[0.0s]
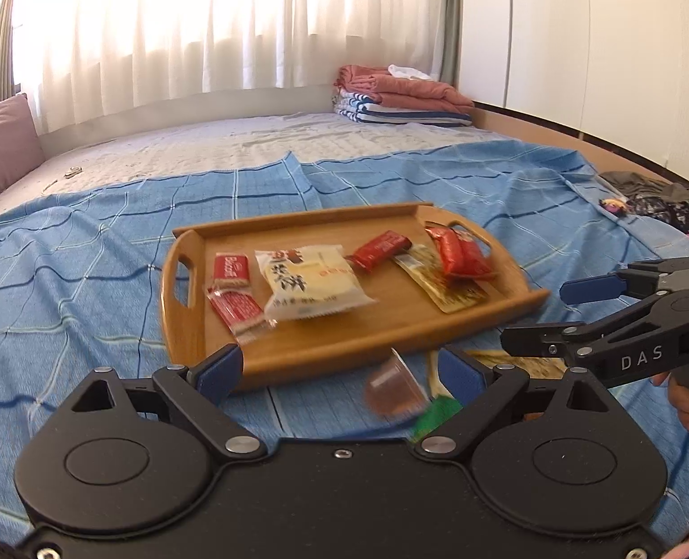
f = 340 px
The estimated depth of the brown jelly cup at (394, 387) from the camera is 8.3 in.
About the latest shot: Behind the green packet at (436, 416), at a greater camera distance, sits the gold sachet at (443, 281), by 5.6 in.
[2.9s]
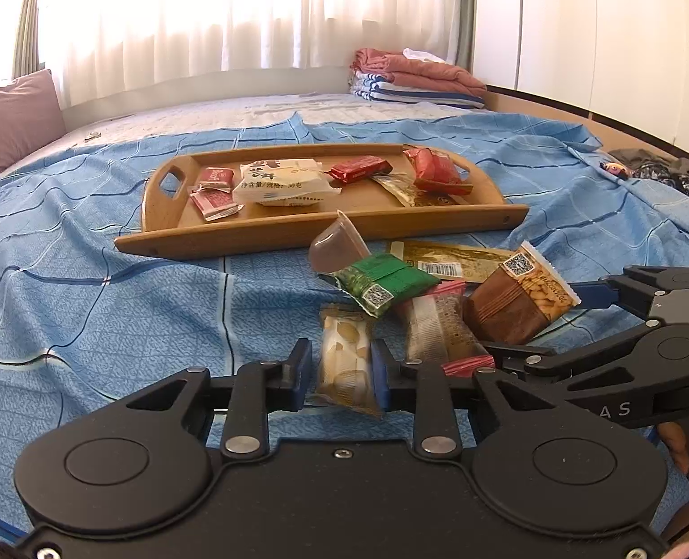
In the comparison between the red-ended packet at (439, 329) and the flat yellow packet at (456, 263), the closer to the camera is the red-ended packet.
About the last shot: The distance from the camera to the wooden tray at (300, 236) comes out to 9.8 in.
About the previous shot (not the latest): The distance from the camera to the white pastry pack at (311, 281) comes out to 11.3 in.
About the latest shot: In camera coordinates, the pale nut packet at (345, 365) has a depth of 5.6 in.
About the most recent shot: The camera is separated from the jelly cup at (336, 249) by 8.5 in.
